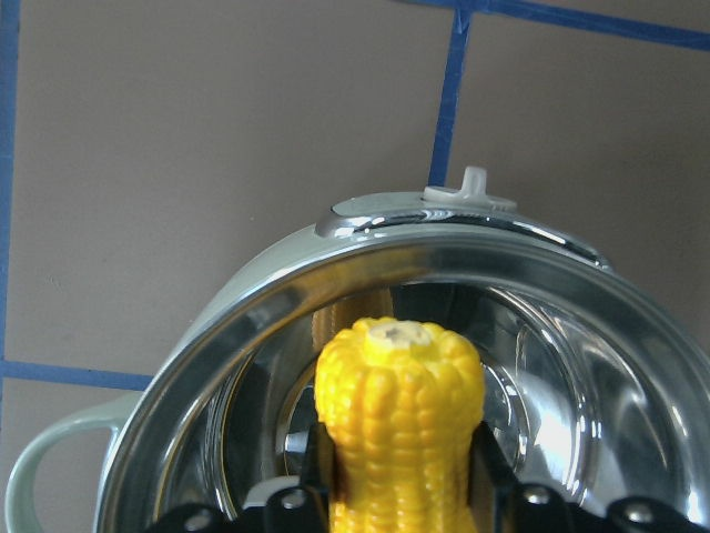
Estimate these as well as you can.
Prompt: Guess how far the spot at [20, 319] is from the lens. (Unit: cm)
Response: The spot at [20, 319] is at a depth of 29.3 centimetres.

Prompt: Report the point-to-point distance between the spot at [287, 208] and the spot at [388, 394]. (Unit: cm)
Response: The distance from the spot at [287, 208] to the spot at [388, 394] is 17.7 centimetres.

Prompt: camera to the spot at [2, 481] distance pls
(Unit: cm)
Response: The spot at [2, 481] sits 30.4 centimetres from the camera.

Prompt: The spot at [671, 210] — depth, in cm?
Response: Seen from the camera, the spot at [671, 210] lies at a depth of 30.7 centimetres.

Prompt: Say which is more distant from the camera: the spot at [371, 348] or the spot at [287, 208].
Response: Depth comparison of the spot at [371, 348] and the spot at [287, 208]: the farther is the spot at [287, 208].

